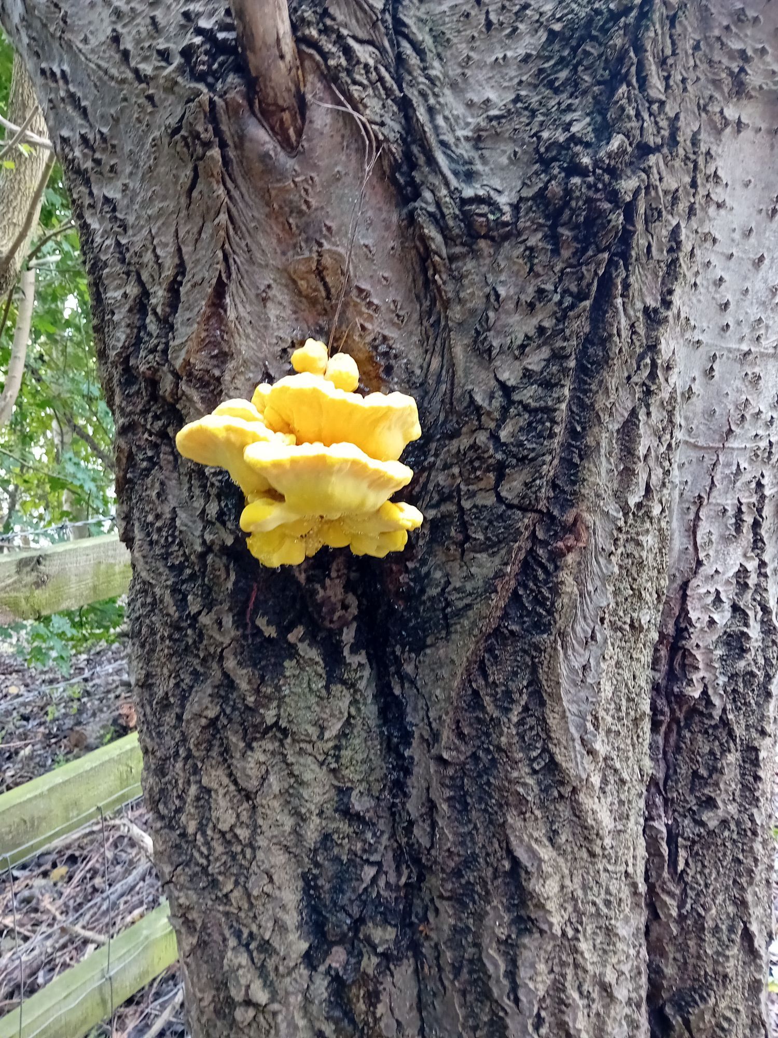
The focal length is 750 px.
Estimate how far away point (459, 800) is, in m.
0.739
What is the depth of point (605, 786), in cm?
75.8
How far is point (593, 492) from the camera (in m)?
0.720
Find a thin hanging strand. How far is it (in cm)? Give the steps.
Pixel: (357, 200)
Endpoints: (340, 347), (357, 111)
Span in the image = sqrt((357 - 340)^2 + (347 - 111)^2) = 237 px
Actual span ≈ 23.3 cm
Depth = focal length * actual span / span in the image = 750 * 23.3 / 237 = 73.7 cm
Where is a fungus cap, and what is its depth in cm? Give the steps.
Pixel: (327, 476)
Endpoints: (244, 460), (405, 485)
Span in the image = sqrt((405 - 244)^2 + (485 - 460)^2) = 163 px
Actual span ≈ 13.1 cm
Depth = focal length * actual span / span in the image = 750 * 13.1 / 163 = 60.3 cm
